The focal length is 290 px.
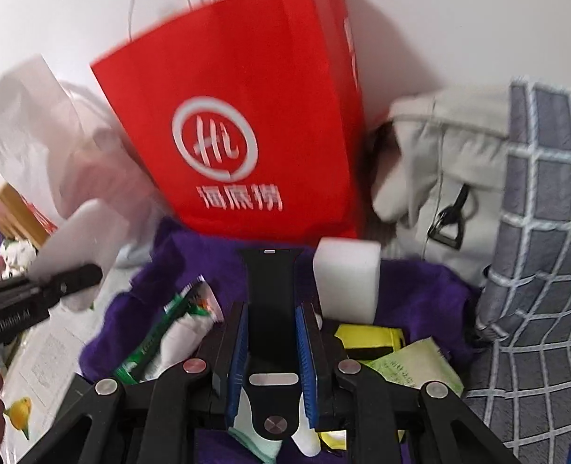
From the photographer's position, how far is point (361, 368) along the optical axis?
0.251ft

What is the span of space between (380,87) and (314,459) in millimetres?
346

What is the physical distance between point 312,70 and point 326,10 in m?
0.049

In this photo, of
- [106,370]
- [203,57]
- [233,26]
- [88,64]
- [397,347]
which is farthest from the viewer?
[88,64]

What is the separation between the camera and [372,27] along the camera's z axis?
0.225m

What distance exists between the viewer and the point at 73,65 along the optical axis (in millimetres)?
317

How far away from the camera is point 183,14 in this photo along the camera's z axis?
16.0cm

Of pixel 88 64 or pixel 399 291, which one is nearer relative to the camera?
pixel 399 291

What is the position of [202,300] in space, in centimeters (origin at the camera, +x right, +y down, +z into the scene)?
(-9.1, 7.6, 30.4)

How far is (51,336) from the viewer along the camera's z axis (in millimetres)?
323

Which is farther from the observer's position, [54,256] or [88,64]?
[88,64]

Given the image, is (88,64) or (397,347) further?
(88,64)

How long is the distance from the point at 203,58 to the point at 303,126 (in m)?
0.094

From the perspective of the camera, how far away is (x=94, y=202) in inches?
7.93

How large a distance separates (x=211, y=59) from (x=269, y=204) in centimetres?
14.5

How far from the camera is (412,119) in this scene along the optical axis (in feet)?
0.641

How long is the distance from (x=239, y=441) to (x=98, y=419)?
0.610 ft

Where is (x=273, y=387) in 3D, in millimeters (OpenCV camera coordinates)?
(-4, 60, 100)

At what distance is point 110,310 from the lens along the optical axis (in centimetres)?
28.6

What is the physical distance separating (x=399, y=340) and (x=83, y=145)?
405 mm

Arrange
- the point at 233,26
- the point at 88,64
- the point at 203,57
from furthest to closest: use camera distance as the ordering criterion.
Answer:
the point at 88,64 → the point at 203,57 → the point at 233,26

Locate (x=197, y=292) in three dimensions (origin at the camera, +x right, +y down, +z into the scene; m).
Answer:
(-0.098, 0.068, 0.311)

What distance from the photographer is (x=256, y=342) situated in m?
0.111
